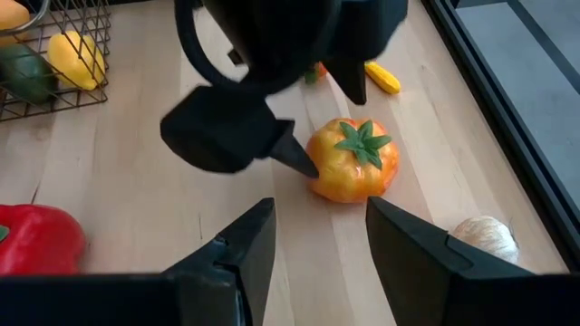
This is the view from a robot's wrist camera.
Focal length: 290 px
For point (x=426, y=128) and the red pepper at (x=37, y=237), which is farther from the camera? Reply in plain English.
Point (x=426, y=128) is more distant.
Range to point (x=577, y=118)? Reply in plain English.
I'd estimate 118.9 centimetres.
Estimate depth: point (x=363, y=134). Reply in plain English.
Maybe 24.6 centimetres.
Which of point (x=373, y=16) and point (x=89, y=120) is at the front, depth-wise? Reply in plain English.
Point (x=373, y=16) is nearer.
